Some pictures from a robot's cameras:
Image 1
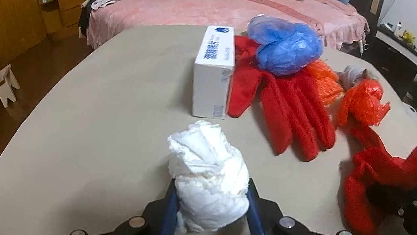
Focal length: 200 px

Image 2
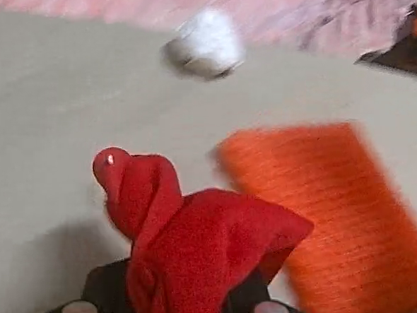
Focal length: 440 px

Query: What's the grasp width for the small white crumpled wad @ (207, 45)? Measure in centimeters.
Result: I'd say 5.9 cm.
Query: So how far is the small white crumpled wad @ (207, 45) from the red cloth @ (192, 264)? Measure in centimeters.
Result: I'd say 26.3 cm.
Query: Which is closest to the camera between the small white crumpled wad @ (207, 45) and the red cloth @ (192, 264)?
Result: The closer one is the red cloth.
